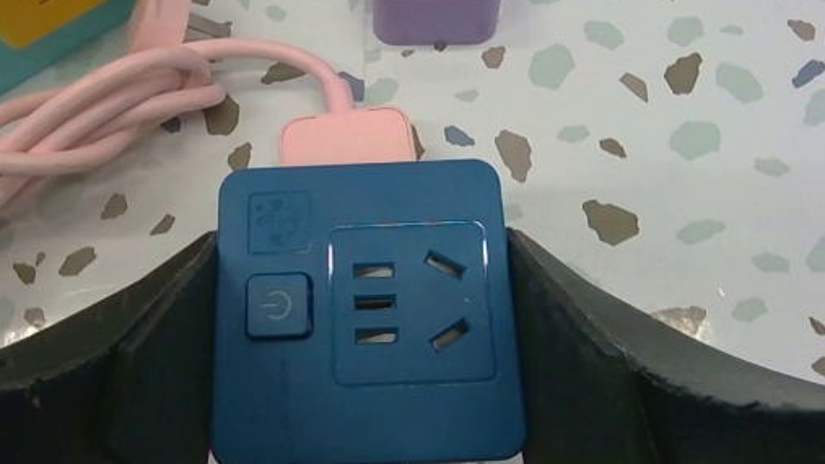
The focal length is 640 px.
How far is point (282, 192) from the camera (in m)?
0.13
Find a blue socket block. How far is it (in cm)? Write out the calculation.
Position in the image: (366, 349)
Endpoints: (217, 321), (512, 308)
Size in the image = sqrt((512 - 217)**2 + (321 - 308)**2) = 295 px
True size ~ 5.7 cm
Distance = focal length * true size / size in the image = 640 * 5.7 / 295 = 12.4 cm
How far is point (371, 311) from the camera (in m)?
0.12
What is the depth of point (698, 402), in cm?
5.6
